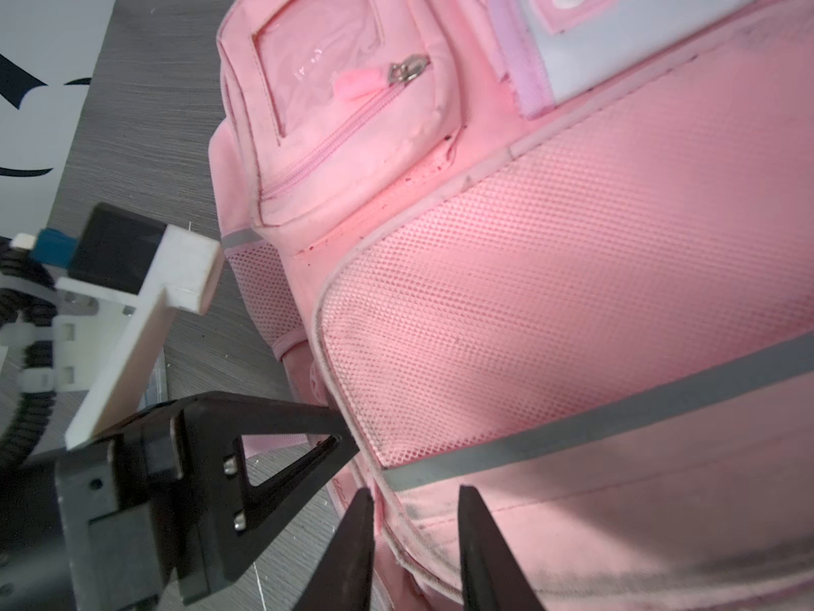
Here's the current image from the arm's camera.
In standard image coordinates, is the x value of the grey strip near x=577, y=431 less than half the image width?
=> no
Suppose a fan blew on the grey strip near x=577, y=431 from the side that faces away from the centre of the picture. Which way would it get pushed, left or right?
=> left
